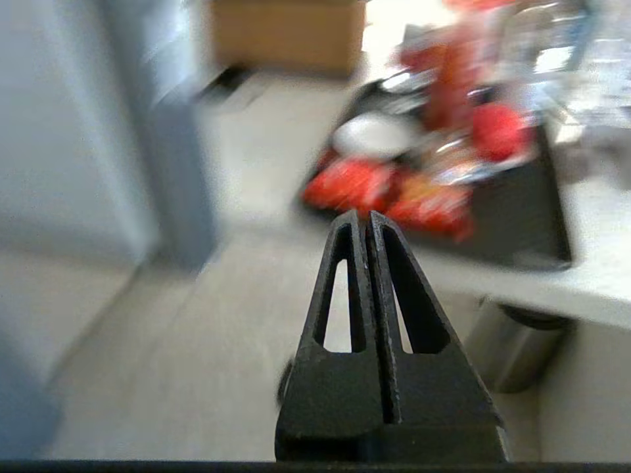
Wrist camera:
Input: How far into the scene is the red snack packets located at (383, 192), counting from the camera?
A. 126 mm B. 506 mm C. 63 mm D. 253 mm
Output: B
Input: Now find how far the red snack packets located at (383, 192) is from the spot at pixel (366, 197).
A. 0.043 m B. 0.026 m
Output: B
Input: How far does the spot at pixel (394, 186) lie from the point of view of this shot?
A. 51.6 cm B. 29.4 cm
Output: A
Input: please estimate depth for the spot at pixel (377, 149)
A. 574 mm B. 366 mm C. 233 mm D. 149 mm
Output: A
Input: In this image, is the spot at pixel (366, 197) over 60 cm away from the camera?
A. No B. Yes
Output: A
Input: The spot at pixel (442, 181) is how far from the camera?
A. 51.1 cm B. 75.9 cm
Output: A
